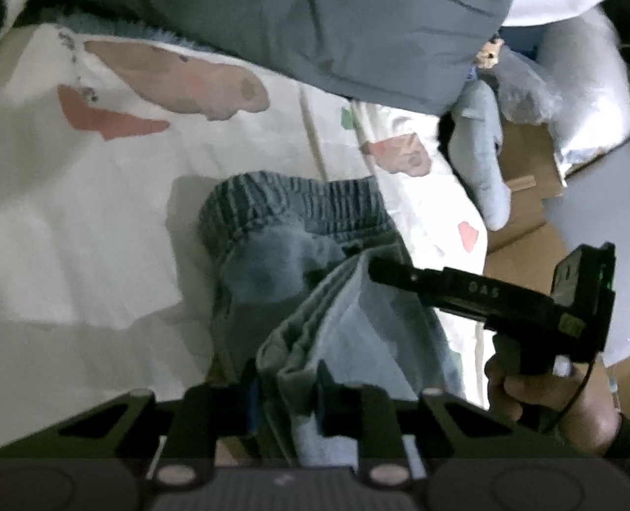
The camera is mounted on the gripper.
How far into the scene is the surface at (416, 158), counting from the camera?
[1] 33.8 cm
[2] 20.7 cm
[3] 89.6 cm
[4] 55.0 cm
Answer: 4
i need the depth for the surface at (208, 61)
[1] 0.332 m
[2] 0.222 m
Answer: 1
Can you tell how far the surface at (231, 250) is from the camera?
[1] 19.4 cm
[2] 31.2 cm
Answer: 1
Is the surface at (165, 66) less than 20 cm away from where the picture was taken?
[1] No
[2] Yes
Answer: 1
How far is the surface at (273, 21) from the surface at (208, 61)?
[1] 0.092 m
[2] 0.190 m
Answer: 1
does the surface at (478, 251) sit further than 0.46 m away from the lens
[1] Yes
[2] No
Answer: 1
